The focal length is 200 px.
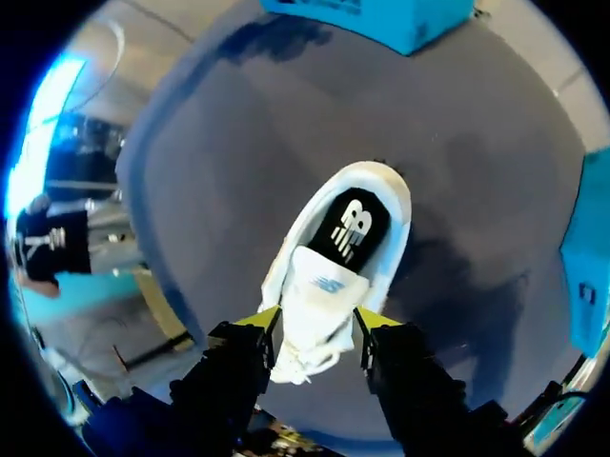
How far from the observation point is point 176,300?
32.4cm

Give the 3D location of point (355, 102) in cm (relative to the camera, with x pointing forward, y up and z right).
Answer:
(21.8, 17.2, 4.9)

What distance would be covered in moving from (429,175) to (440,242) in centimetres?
8.1

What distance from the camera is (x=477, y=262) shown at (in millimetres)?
196

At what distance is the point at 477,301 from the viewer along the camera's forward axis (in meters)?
0.198

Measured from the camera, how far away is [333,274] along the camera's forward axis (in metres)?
0.147

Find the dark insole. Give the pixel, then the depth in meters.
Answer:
(355, 227), 0.188 meters

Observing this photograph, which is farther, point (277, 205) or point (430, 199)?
point (277, 205)

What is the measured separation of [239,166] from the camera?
0.263 metres

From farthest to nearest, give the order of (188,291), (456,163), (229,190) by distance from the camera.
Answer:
(188,291) → (229,190) → (456,163)

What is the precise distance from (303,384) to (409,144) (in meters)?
0.389

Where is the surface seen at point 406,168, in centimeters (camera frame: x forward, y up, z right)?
(21.2, 7.7, 10.4)

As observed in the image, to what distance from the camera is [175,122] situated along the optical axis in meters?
0.300

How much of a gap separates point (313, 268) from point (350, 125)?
18.3 centimetres

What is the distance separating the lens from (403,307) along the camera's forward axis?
22.5 centimetres

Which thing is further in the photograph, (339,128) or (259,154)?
(259,154)

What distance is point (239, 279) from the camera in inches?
10.89

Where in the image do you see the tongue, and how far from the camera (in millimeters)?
(318,285), 149 millimeters

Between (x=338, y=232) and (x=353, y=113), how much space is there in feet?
0.513
